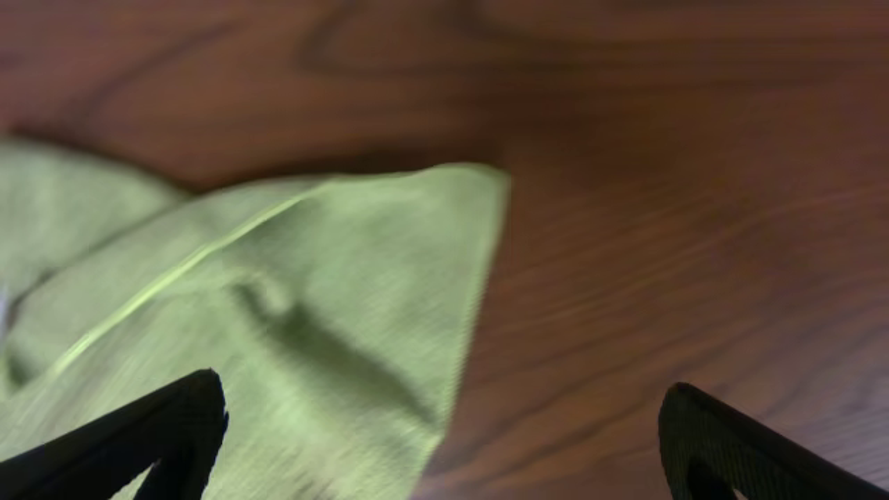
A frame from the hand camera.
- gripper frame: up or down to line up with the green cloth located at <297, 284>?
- The gripper should go down.
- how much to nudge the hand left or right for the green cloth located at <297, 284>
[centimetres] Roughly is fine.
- Just about 8 centimetres to the left.
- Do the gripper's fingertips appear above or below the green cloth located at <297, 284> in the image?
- In the image, the gripper's fingertips are below the green cloth located at <297, 284>.
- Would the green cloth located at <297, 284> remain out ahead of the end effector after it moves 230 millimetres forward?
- Nope
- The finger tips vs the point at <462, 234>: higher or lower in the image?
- The finger tips are lower in the image.
